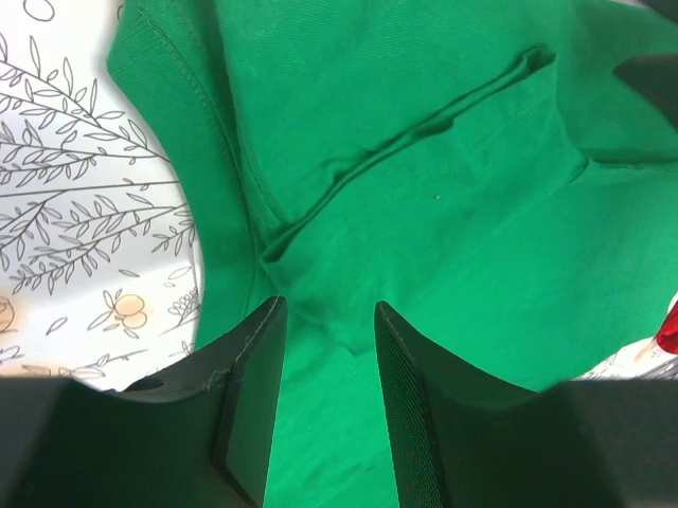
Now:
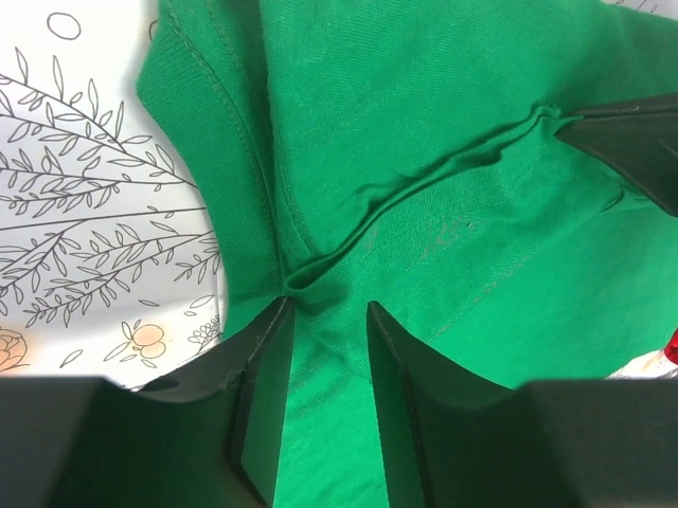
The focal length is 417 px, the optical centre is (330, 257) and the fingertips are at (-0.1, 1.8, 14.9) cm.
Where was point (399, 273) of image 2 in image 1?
[370, 244]
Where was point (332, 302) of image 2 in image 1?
[305, 272]
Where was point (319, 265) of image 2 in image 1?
[289, 235]
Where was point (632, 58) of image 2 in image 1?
[585, 41]
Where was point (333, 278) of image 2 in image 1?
[304, 248]
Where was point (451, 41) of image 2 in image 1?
[400, 18]
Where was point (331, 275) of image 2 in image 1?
[301, 245]
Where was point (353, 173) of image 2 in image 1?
[315, 145]
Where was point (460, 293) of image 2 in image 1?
[433, 263]
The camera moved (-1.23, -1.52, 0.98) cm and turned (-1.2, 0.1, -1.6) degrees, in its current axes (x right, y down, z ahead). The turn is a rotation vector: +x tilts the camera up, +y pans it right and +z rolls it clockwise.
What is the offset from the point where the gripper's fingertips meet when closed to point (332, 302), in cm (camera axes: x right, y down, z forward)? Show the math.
In image 1: (305, 272)
Lens distortion: small
With the camera's turn undone = (305, 272) rotated by (1.2, -0.1, 1.6) degrees = (304, 263)
Disparity in y = 263 - 302 = -39 px
Pixels from centre = 263 - 257 = 6 px
Depth = (focal length · move down - pixels from centre · move ahead) / disparity = (417 · (-1.52) - 6 · 0.98) / (-39) = (-633.84 - 5.88) / (-39) = -639.72 / (-39) = 16.4 cm
Right of the camera = (x - centre x) · depth / focal length = (332 - 330) · 16.4 / 417 = 0.1 cm
Down from the camera = (y - centre y) · depth / focal length = (302 - 257) · 16.4 / 417 = 1.8 cm
Offset = (right, down, depth) - fingertips = (0.1, 1.8, 16.4) - (-0.1, 1.8, 14.9) = (0.2, 0.0, 1.5) cm
Would the fingertips close on that exact spot? maybe
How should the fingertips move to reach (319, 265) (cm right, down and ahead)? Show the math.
In image 1: (289, 235)
Lens distortion: small
With the camera's turn undone = (289, 235) rotated by (1.2, -0.1, 1.6) degrees = (289, 225)
Disparity in y = 225 - 265 = -40 px
Pixels from centre = 225 - 257 = -32 px
Depth = (focal length · move down - pixels from centre · move ahead) / disparity = (417 · (-1.52) - (-32) · 0.98) / (-40) = (-633.84 - (-31.36)) / (-40) = -602.48 / (-40) = 15.1 cm
Right of the camera = (x - centre x) · depth / focal length = (319 - 330) · 15.1 / 417 = -0.4 cm
Down from the camera = (y - centre y) · depth / focal length = (265 - 257) · 15.1 / 417 = 0.3 cm
Offset = (right, down, depth) - fingertips = (-0.4, 0.3, 15.1) - (-0.1, 1.8, 14.9) = (-0.3, -1.5, 0.2) cm
Would the fingertips close on that exact spot? maybe
